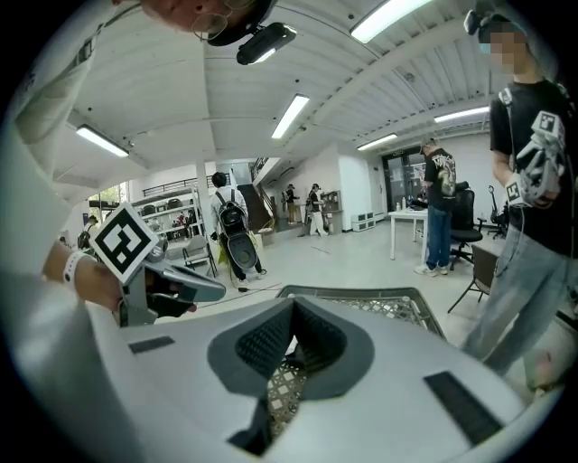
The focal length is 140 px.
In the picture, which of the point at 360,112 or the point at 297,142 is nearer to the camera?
the point at 360,112

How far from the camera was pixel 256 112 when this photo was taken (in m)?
2.054

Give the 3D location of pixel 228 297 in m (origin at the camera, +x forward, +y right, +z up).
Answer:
(1.631, -0.858, -0.908)

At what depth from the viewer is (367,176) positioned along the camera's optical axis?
14.287 feet

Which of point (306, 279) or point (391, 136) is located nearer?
point (306, 279)

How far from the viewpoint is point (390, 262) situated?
1.885 meters

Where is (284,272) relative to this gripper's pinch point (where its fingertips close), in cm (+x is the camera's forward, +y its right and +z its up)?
(209.9, -13.9, -64.8)

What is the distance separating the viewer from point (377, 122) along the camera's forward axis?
2.613 m

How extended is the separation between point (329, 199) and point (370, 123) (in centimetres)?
252.3

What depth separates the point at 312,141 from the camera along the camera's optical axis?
3.617 metres

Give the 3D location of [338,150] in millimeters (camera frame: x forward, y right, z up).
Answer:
(3712, 1381, 2431)

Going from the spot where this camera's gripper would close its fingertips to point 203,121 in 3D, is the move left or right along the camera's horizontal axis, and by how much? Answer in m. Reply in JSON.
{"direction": "left", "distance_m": 1.479}

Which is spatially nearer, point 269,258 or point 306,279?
point 306,279

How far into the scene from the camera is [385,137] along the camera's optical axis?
2.660m

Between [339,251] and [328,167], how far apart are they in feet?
9.391

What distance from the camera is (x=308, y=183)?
16.984 feet

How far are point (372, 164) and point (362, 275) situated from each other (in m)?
4.632

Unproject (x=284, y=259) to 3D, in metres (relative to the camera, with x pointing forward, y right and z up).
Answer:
(2.763, -0.162, -0.590)

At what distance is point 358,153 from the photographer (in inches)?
162.08

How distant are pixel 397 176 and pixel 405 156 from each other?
0.814 meters

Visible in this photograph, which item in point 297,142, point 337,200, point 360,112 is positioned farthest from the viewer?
point 337,200

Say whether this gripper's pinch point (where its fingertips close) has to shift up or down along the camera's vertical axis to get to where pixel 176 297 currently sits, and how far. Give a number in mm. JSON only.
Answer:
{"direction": "down", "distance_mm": 34}

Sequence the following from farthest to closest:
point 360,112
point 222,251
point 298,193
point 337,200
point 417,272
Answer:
point 298,193
point 337,200
point 360,112
point 222,251
point 417,272

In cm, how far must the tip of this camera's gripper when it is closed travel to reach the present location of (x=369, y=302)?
53.7

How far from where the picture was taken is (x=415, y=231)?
2.347 m

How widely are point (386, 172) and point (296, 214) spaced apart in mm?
4151

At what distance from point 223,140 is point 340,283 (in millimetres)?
3859
